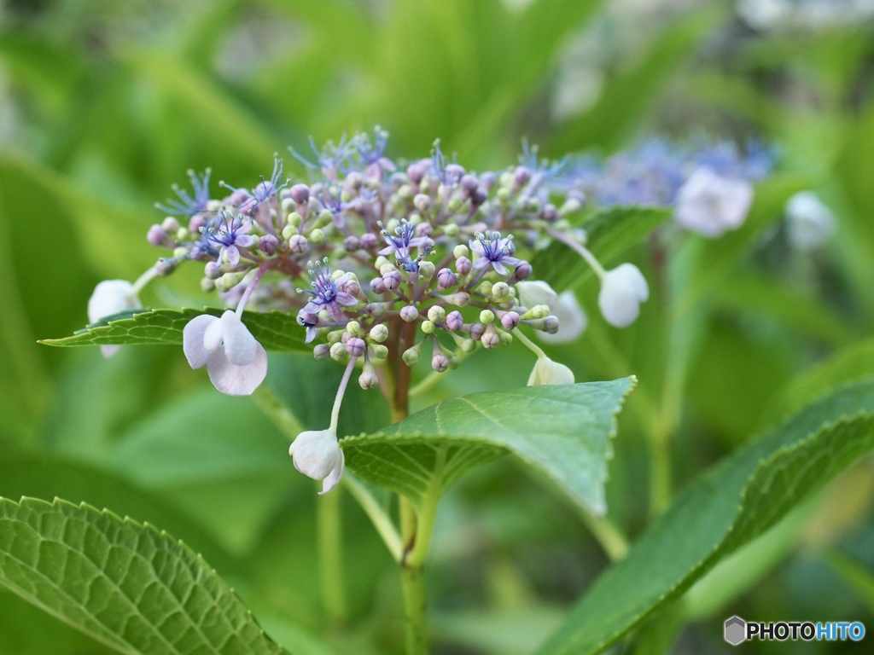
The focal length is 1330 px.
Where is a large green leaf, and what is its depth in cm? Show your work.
Pixel: (493, 432)
Edge pixels: (346, 456), (614, 427)
Apparent size = sqrt((614 - 346)^2 + (456 - 427)^2) = 270 px
Physical size: about 4.4 cm
Depth = focal length * physical size / apparent size = 1330 * 4.4 / 270 = 21.7 cm
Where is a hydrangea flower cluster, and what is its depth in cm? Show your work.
Pixel: (377, 268)
Edge pixels: (94, 294), (631, 263)
Apparent size = sqrt((631 - 94)^2 + (294 - 263)^2) = 538 px
Physical size: about 10.1 cm
Depth = focal length * physical size / apparent size = 1330 * 10.1 / 538 = 25.0 cm
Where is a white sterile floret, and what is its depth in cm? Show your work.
Pixel: (225, 353)
Edge pixels: (190, 320), (259, 385)
Apparent size = sqrt((259 - 190)^2 + (385 - 320)^2) = 95 px
Physical size: about 1.6 cm
Depth = focal length * physical size / apparent size = 1330 * 1.6 / 95 = 22.4 cm
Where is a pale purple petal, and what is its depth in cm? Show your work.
Pixel: (237, 373)
Edge pixels: (210, 373), (266, 371)
Apparent size = sqrt((266 - 210)^2 + (373 - 371)^2) = 56 px
Physical size: about 1.0 cm
Depth = focal length * physical size / apparent size = 1330 * 1.0 / 56 = 23.8 cm
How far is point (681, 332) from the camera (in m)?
0.399
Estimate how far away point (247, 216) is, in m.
0.246
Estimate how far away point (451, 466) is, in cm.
24.3
